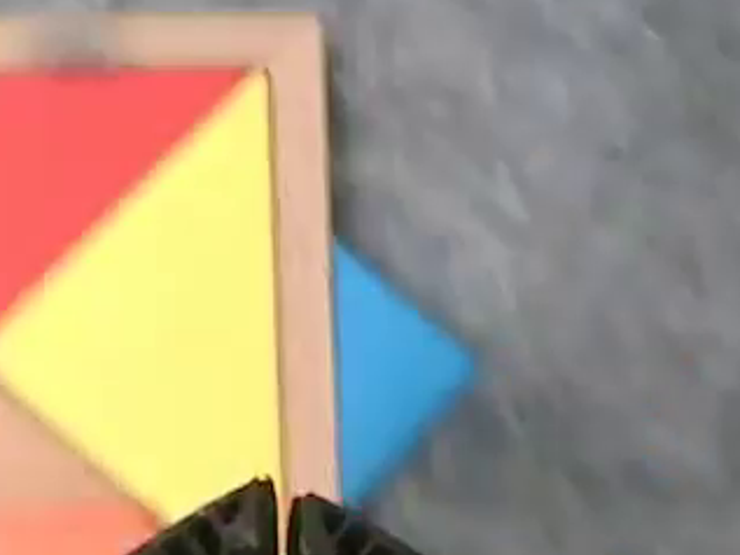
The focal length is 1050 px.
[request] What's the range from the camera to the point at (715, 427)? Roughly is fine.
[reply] 0.19 m
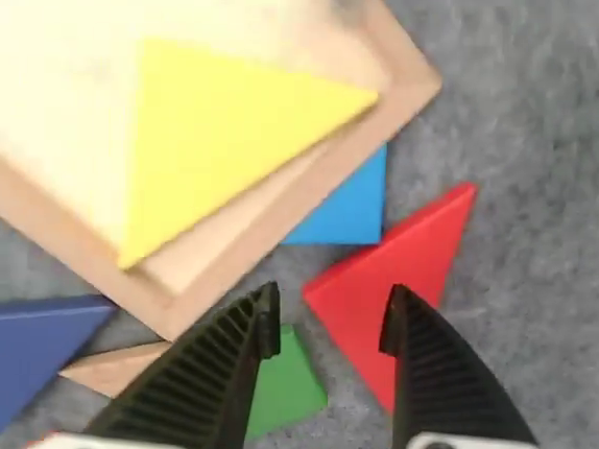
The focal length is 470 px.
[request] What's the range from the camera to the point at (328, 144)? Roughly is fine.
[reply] 0.15 m
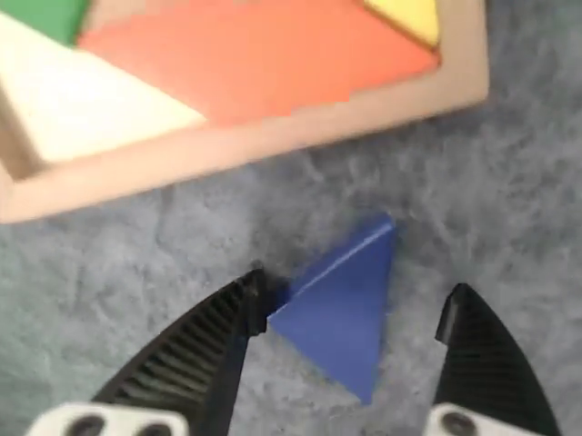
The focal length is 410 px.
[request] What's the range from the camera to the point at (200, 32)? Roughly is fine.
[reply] 0.08 m
